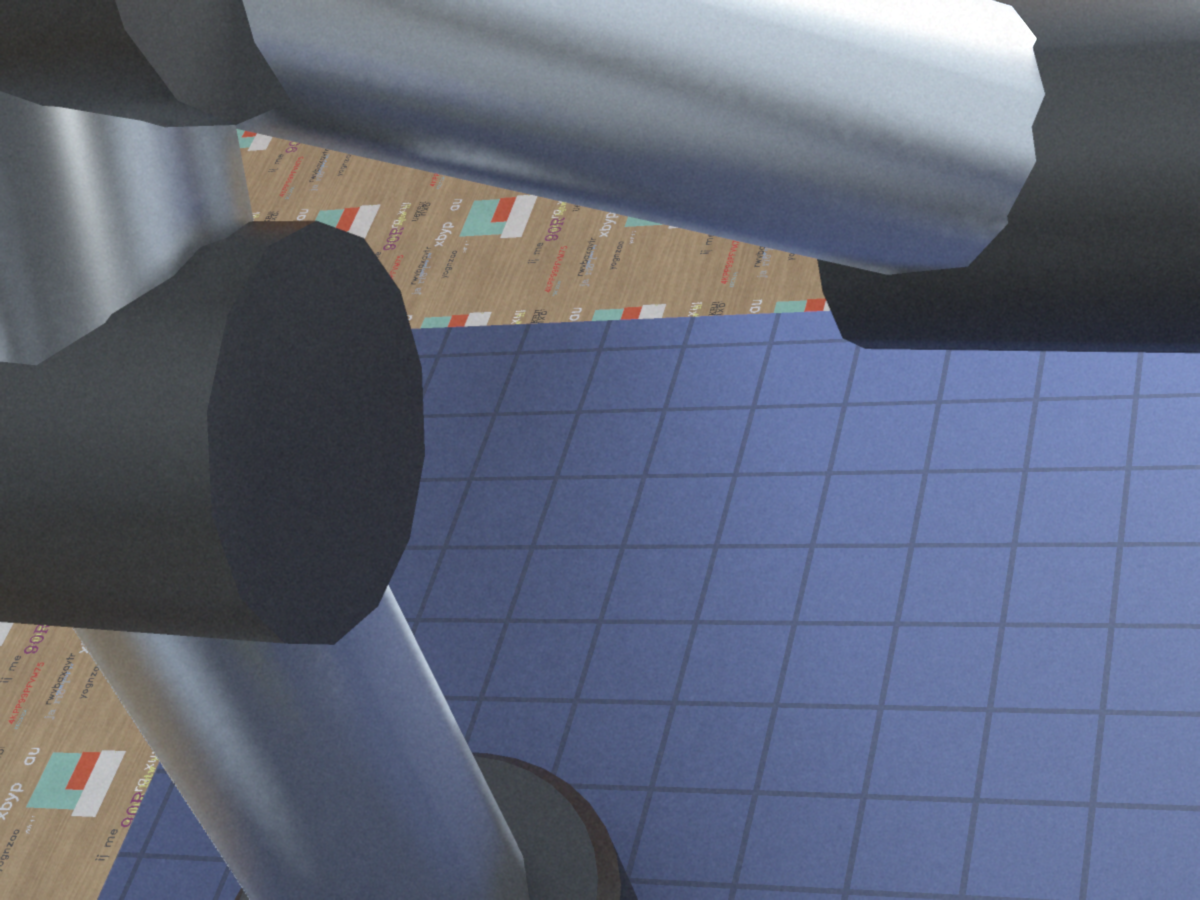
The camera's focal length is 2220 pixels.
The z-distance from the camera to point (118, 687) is 39.9 centimetres.
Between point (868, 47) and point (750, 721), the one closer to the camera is point (868, 47).
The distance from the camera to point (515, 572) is 59.9 centimetres.
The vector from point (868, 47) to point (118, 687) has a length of 17.4 centimetres.
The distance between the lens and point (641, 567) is 58.7 centimetres.
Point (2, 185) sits 34.1 centimetres from the camera.
